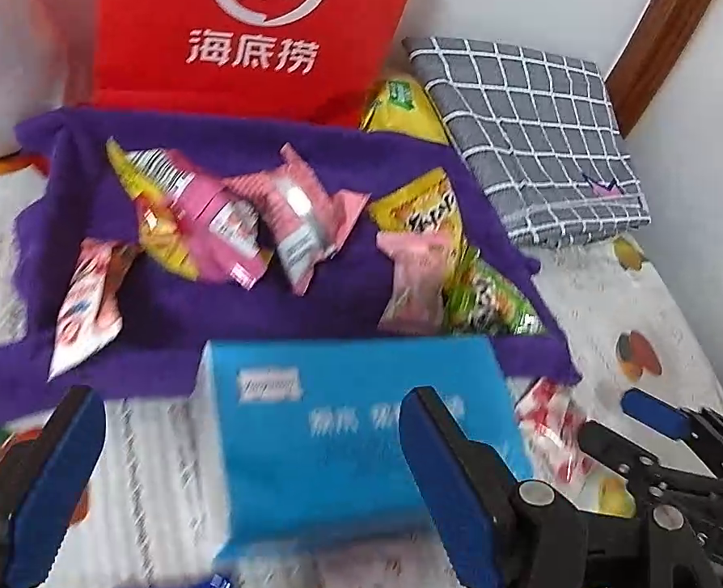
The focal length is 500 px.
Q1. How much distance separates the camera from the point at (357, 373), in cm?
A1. 22.1 cm

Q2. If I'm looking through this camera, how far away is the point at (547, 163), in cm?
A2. 48.9 cm

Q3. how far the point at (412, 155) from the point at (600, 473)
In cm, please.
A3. 29.8 cm

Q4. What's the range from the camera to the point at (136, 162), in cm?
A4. 22.9 cm

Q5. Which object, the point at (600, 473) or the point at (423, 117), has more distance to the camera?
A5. The point at (423, 117)

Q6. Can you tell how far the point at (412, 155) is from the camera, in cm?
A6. 41.8 cm

